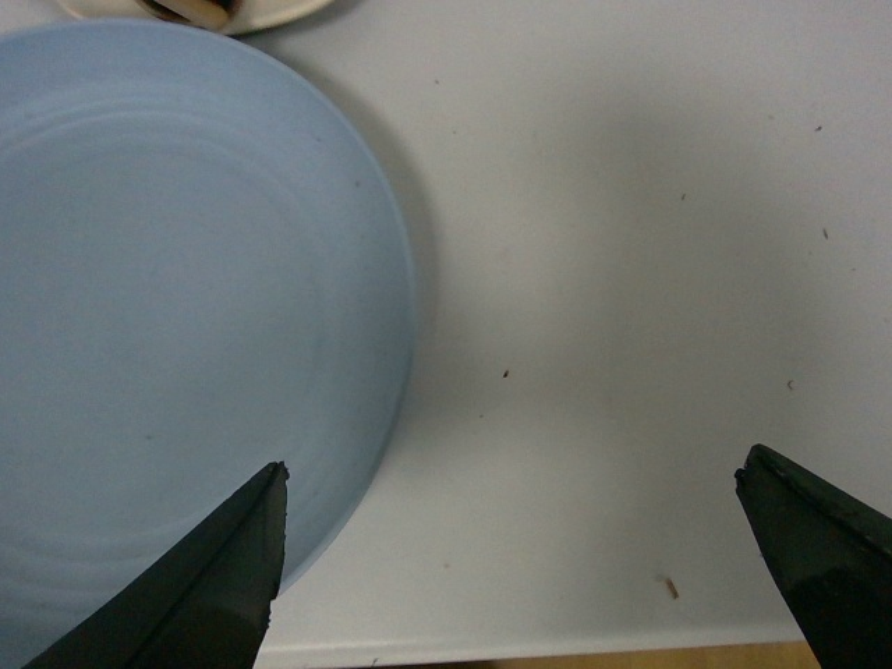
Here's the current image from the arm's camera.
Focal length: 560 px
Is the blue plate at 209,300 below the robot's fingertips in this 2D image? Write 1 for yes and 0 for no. 0.
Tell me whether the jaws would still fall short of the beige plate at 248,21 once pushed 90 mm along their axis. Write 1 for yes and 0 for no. 1
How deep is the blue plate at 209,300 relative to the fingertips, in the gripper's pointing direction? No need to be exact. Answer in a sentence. The forward distance from the fingertips along the gripper's pointing direction to the blue plate at 209,300 is 11 cm.
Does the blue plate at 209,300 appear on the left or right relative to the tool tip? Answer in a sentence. For alignment with the blue plate at 209,300, the direction of travel is left.
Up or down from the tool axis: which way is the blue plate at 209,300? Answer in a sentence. In the gripper's frame, pointing straight at the blue plate at 209,300 requires the gripper to move down.
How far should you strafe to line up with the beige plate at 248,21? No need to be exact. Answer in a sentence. The side-to-side move that centers the gripper on the beige plate at 248,21 is 8 cm to the left.
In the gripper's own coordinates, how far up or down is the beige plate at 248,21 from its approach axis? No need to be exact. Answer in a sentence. For the arm to point straight at the beige plate at 248,21, its up/down shift in the gripper frame is 7 cm up.
